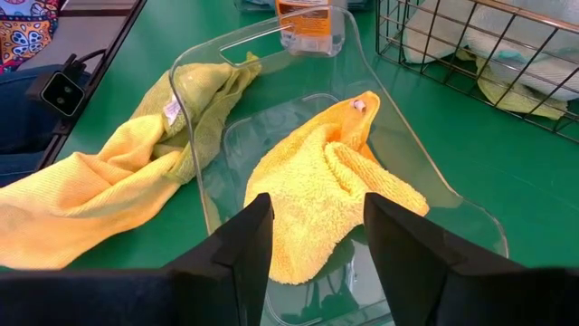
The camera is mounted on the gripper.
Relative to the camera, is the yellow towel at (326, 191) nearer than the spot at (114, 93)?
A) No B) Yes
B
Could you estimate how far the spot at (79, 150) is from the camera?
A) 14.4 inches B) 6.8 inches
A
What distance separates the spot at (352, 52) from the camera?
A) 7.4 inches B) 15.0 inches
B
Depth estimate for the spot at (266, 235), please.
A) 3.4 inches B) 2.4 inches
A
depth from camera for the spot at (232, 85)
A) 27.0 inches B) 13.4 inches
B
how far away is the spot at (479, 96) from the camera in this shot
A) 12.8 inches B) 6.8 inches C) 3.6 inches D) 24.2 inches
A
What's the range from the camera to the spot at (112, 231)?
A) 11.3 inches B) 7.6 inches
A
